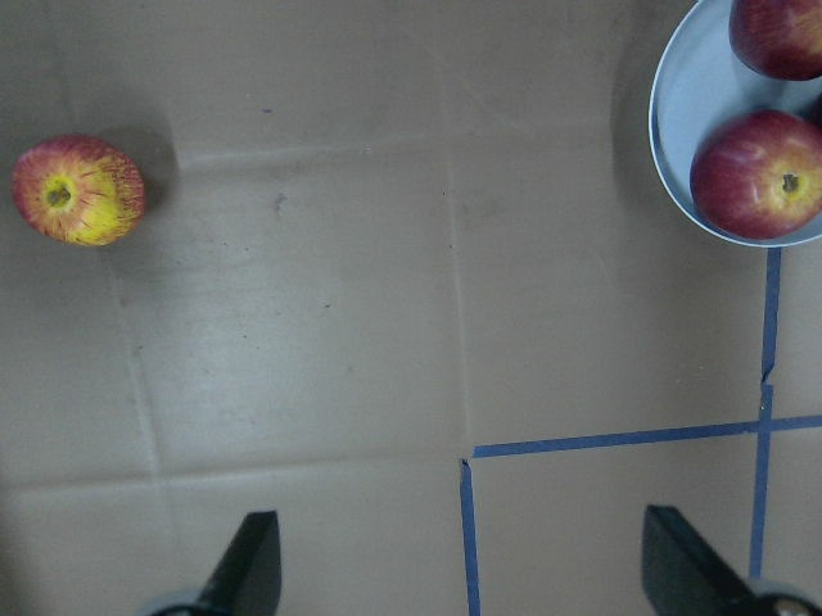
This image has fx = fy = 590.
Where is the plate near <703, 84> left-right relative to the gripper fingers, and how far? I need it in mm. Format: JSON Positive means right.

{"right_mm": 181}

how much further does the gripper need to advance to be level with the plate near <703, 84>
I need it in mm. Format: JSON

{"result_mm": 255}

